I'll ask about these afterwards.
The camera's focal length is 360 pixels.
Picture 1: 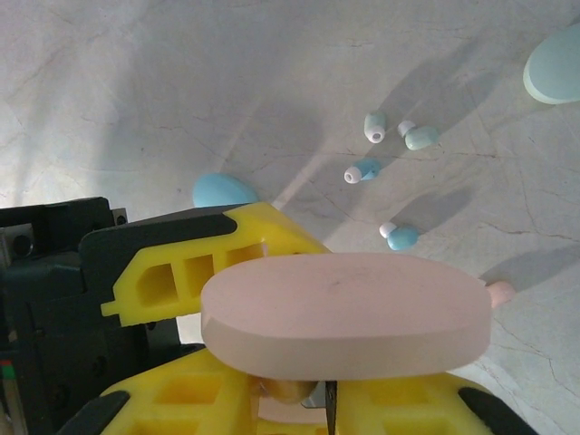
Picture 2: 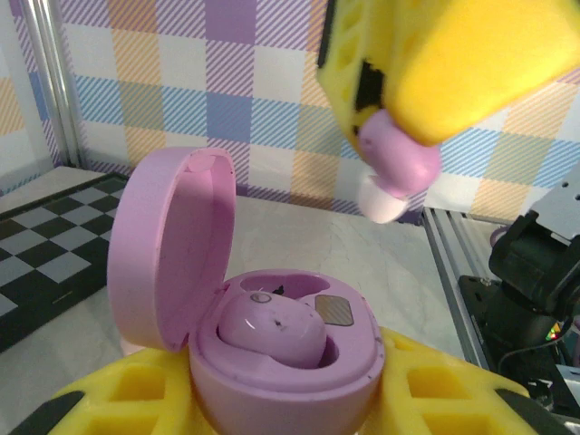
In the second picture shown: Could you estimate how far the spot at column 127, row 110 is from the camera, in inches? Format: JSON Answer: {"estimate_in": 27.7}
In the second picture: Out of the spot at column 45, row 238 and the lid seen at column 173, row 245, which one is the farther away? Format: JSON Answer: {"estimate": "spot at column 45, row 238"}
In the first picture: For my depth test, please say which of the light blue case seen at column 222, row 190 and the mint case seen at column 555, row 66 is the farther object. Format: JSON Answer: {"estimate": "light blue case"}
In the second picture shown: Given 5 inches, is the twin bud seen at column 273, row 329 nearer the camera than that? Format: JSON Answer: {"estimate": true}
